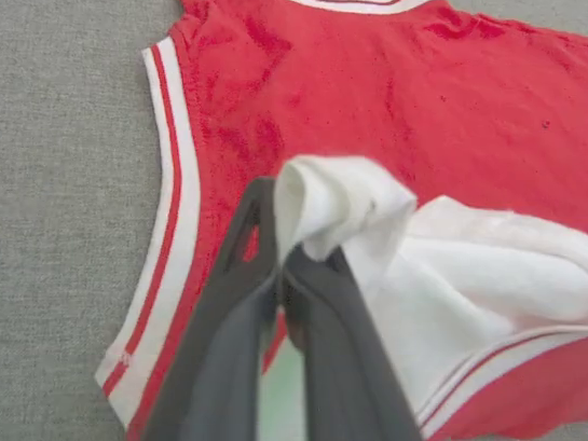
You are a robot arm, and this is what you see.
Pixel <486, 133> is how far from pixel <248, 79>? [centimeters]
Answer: I'd say 13.1 cm.
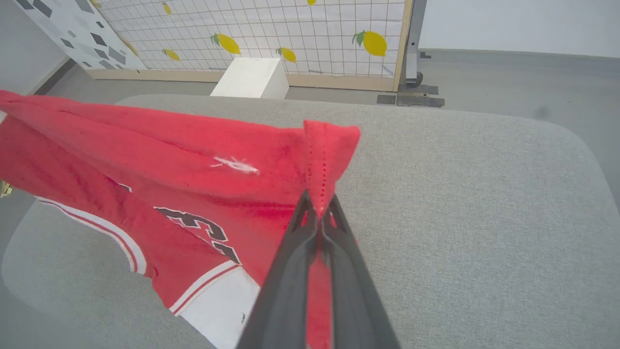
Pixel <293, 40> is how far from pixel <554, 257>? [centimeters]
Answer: I'd say 92.8 cm.
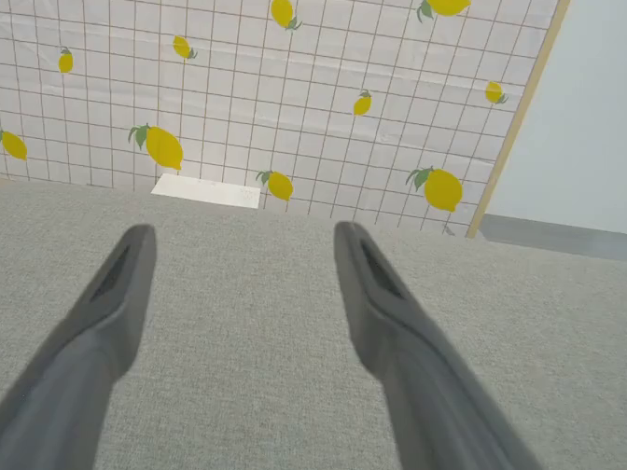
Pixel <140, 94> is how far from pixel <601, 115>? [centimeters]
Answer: I'd say 103.3 cm.
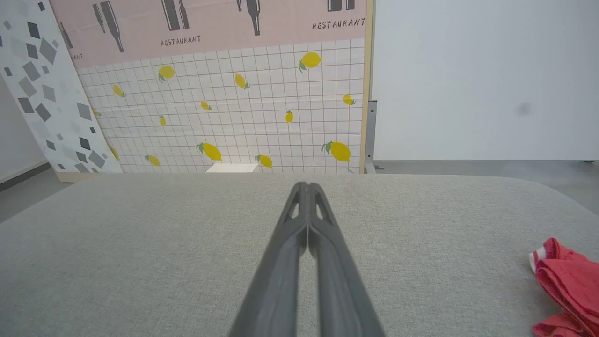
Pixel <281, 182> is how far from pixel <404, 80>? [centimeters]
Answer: I'd say 79.8 cm.
